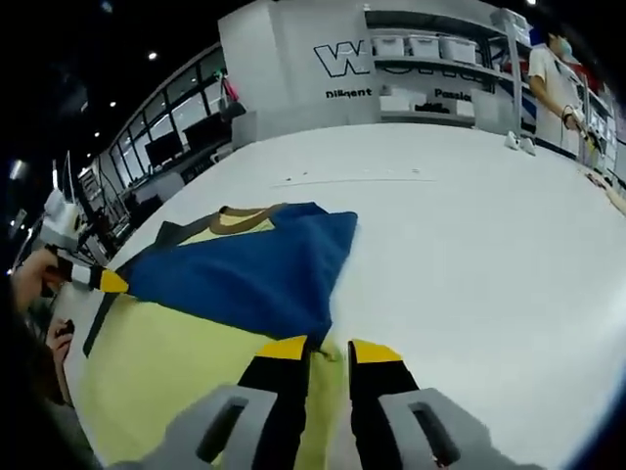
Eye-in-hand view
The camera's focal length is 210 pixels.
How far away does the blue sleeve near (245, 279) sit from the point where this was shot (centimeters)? about 17.3 centimeters
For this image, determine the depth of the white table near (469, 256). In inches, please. about 6.3 inches
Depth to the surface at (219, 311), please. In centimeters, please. about 15.9 centimeters
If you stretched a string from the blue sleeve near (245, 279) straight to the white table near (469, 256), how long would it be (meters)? about 0.208 meters
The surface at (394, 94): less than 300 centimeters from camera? yes
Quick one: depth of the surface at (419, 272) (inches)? about 6.3 inches
